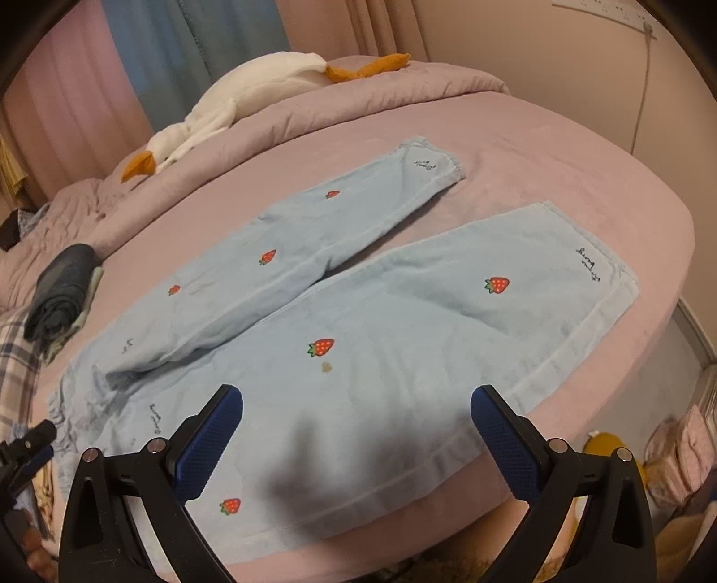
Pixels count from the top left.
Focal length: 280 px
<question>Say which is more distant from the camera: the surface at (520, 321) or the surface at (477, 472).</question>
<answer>The surface at (520, 321) is further away.</answer>
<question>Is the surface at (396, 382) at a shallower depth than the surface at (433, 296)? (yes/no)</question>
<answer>yes</answer>
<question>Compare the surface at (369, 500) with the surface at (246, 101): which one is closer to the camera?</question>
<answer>The surface at (369, 500) is nearer.</answer>
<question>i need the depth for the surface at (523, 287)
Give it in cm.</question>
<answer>Looks like 20.1 cm.</answer>
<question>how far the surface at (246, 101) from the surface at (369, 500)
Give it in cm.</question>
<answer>Estimated: 85.3 cm.</answer>
